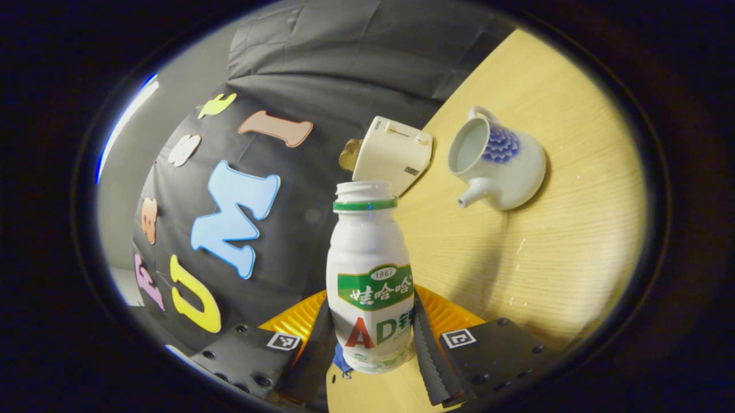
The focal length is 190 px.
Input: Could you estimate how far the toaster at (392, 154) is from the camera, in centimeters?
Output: 40.5
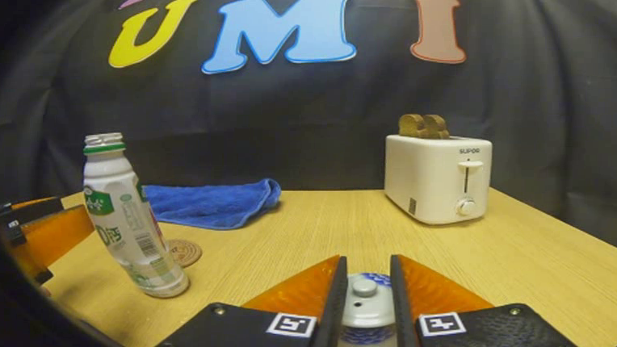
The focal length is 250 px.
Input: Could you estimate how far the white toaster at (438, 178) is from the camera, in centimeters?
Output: 33.5
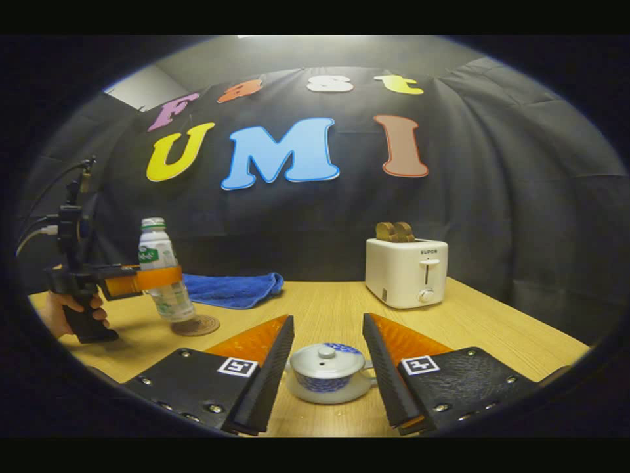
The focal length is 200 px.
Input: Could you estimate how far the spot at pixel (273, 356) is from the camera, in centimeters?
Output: 8.1
